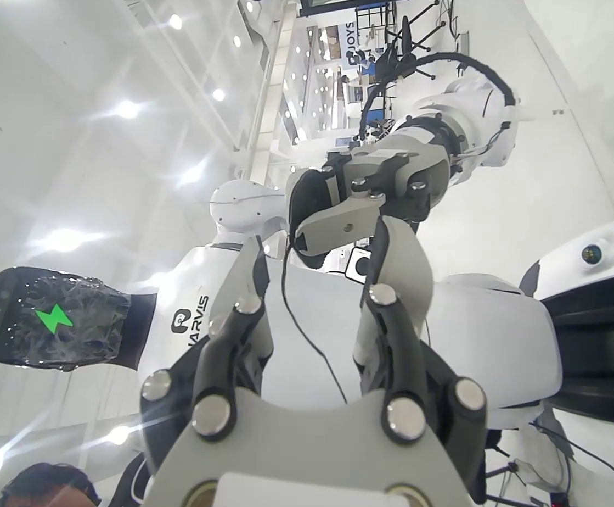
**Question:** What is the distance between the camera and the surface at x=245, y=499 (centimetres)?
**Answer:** Approximately 5.3 centimetres

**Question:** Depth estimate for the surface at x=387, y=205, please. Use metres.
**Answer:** Approximately 0.157 metres

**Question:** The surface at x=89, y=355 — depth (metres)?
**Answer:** Approximately 0.409 metres

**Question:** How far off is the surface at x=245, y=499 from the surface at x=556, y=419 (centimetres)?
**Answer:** Approximately 106.0 centimetres

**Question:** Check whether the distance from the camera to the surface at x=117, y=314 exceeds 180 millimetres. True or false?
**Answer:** True

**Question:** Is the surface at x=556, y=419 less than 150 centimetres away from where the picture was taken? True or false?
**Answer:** True

